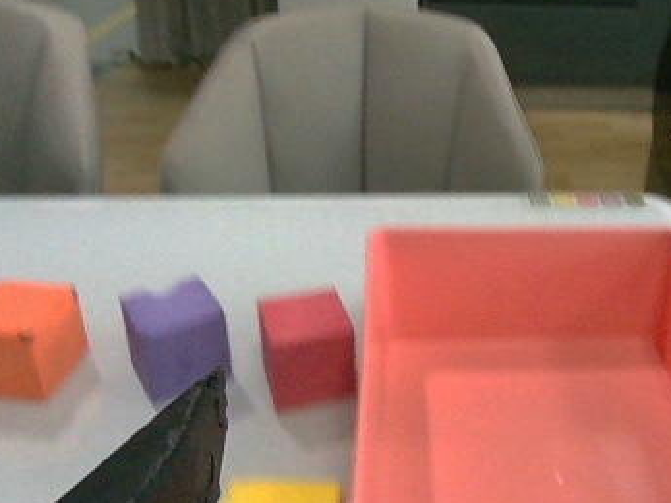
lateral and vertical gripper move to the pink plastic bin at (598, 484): right: 3.4 inches / down: 13.1 inches
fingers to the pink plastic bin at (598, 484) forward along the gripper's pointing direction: 10.6 inches
